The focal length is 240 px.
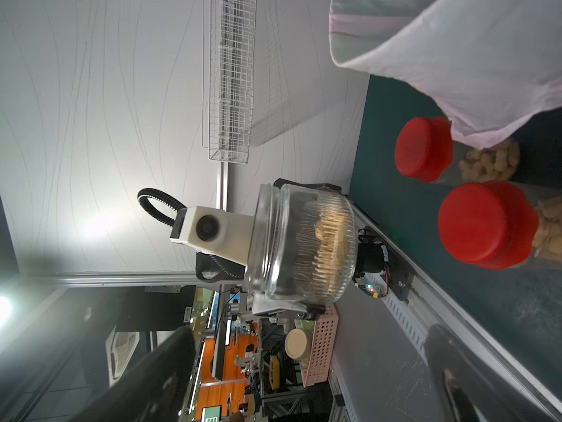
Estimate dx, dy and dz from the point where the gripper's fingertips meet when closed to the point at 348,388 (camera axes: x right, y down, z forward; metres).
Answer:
(0.184, 0.426, 0.574)

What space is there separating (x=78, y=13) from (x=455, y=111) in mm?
818

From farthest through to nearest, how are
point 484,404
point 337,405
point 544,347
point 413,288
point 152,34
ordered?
point 337,405, point 152,34, point 413,288, point 544,347, point 484,404

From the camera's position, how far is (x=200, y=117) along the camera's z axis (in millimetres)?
700

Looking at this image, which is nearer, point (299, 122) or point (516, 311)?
point (516, 311)

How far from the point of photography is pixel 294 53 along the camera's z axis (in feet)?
2.195

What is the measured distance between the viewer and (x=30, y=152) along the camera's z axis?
0.691m

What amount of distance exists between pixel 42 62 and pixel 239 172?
0.503 meters

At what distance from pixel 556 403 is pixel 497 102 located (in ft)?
1.017

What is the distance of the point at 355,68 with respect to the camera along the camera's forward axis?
0.133 m

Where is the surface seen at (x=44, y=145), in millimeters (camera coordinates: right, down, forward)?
(-607, -160, 687)

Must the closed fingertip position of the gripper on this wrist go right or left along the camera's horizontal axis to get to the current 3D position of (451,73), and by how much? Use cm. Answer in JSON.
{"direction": "right", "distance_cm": 6.2}

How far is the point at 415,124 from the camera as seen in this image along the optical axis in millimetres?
258

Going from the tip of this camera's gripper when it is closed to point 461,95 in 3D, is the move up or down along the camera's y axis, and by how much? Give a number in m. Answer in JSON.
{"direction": "up", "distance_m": 0.102}

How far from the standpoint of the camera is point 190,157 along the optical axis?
2.402ft

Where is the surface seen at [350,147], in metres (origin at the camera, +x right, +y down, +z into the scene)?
(0.239, -0.201, 0.773)

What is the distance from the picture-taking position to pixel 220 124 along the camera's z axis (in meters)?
0.704

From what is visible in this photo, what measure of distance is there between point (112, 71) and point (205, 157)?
28.1 centimetres

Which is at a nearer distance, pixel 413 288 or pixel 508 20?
pixel 508 20

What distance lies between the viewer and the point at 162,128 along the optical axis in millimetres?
701

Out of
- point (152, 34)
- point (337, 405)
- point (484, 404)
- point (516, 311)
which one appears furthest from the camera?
point (337, 405)

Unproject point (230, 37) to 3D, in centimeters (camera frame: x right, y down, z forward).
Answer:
(-12.9, -42.4, 63.0)

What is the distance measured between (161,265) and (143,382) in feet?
2.850

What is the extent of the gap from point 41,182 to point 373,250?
88.7 centimetres

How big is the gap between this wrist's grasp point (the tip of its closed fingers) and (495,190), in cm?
18.2

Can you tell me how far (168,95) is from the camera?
672 mm

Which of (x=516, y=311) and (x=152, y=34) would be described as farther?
(x=152, y=34)
